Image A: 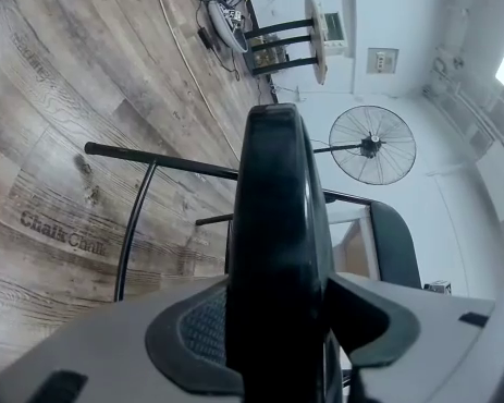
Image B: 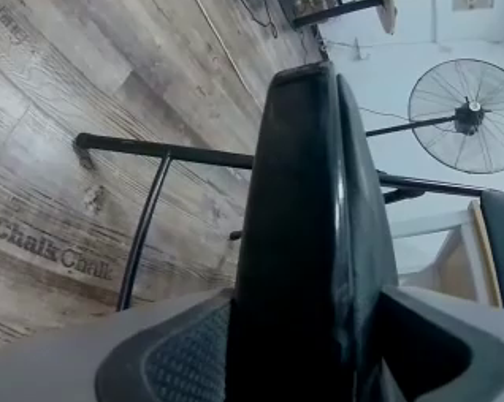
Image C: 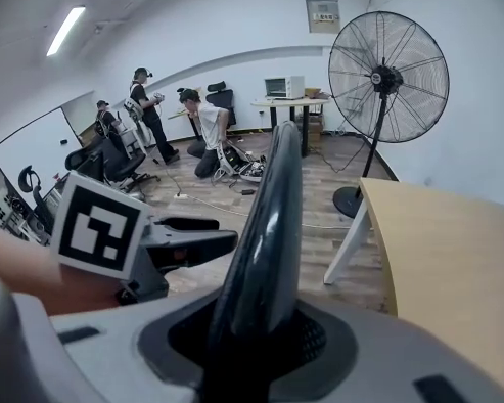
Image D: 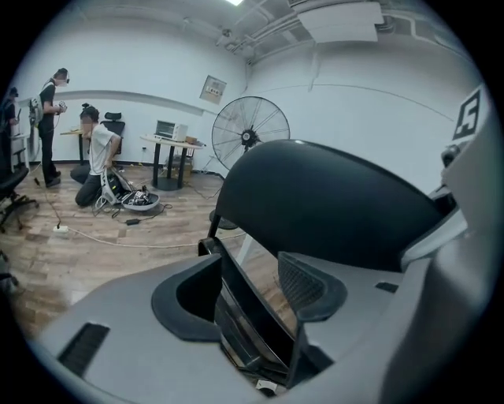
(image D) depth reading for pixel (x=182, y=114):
6.9 feet
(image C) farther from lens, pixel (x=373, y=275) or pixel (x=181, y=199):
Pixel (x=181, y=199)
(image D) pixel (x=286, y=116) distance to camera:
5.2 feet
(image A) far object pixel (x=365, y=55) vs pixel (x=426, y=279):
Pixel (x=365, y=55)
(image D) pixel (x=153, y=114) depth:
5.8 feet
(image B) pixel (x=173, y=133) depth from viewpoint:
1.9 feet
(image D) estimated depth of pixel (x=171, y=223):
3.8 feet
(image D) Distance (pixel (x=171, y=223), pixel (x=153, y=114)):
7.9 feet
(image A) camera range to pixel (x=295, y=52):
6.3 feet
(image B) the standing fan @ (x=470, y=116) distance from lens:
3.2 feet
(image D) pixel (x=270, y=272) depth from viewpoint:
3.5 feet
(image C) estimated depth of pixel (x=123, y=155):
6.7 feet
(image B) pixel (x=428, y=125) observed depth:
3.8 feet
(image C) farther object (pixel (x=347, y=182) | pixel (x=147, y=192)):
Pixel (x=147, y=192)
